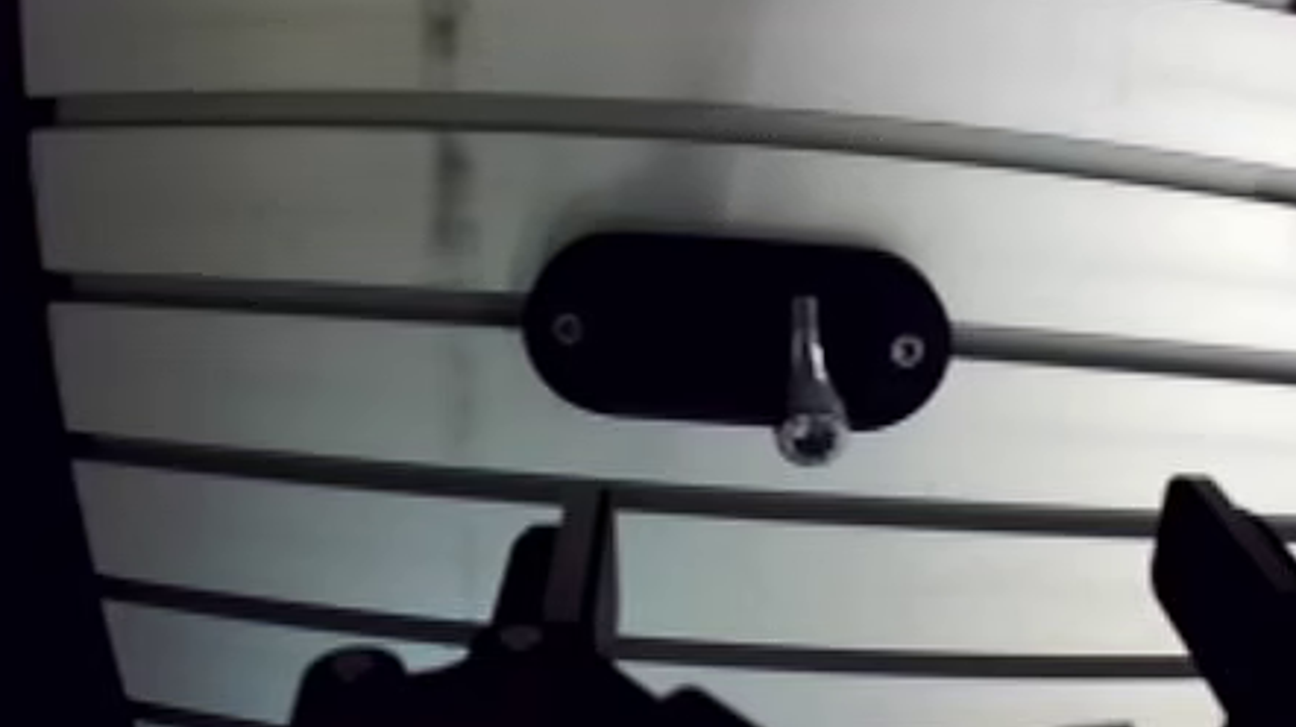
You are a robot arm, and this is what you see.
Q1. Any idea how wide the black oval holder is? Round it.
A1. ~2 inches

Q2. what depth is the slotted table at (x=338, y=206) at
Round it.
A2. ~11 inches

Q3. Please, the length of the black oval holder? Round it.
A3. ~4 inches

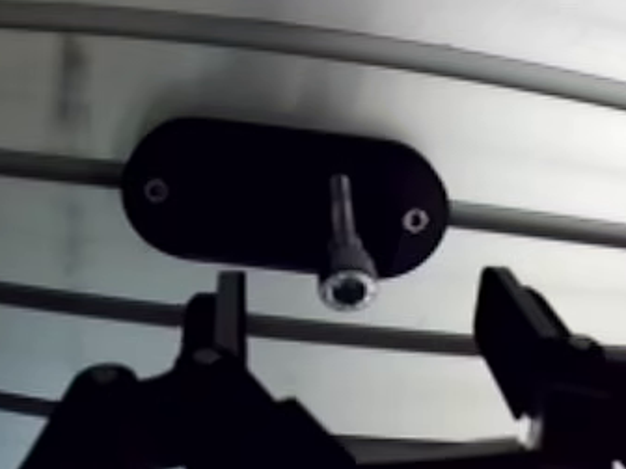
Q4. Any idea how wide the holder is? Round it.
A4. ~2 inches

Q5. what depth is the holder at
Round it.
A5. ~9 inches

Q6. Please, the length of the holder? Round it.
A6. ~4 inches

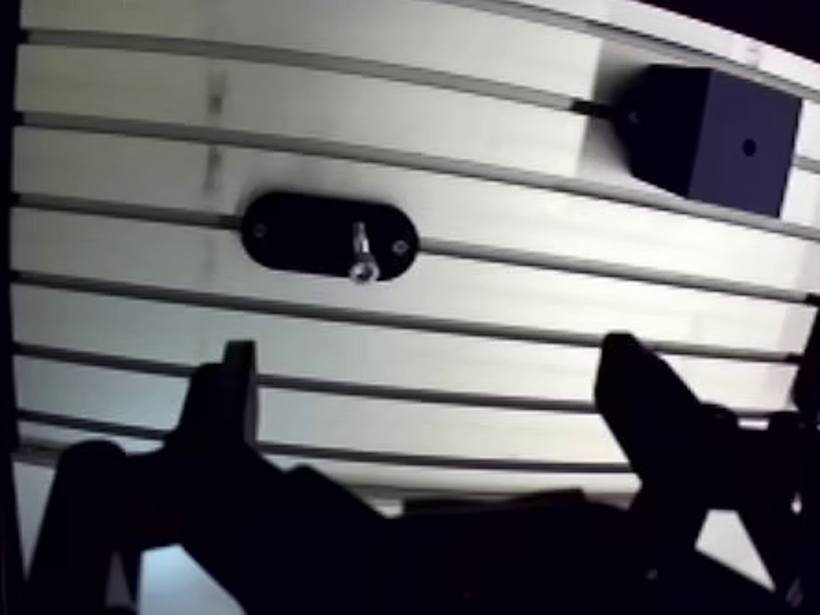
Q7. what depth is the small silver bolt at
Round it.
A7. ~15 inches

